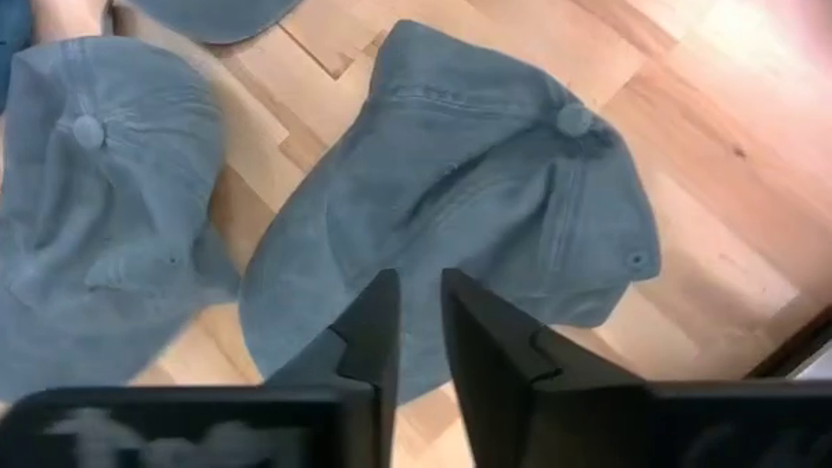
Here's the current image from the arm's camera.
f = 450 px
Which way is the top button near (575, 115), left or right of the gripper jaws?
right
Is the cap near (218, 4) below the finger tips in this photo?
no
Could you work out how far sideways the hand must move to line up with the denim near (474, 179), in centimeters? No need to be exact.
right 4
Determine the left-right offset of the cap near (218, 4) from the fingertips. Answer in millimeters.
left 129
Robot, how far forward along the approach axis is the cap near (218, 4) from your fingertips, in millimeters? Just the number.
246
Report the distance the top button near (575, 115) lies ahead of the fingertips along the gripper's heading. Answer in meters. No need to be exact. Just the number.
0.16
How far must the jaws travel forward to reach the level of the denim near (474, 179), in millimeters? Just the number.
159
